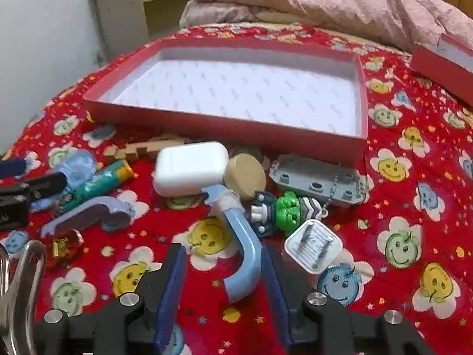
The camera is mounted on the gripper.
Q1. If the photo were read like a map with north at the top, which of the wooden disc or the white plug would be further south?
1) the white plug
2) the wooden disc
A1. 1)

Q2. If the image were cropped to keep only x < width / 2, would the grey plate at [318, 181] be cut out?
1) yes
2) no
A2. 1)

Q3. If you scatter-plot the objects' pixel coordinates on matplotlib's default y-up axes without inverting them, which of the wooden disc or the white plug is plotted higher?
1) the wooden disc
2) the white plug
A3. 2)

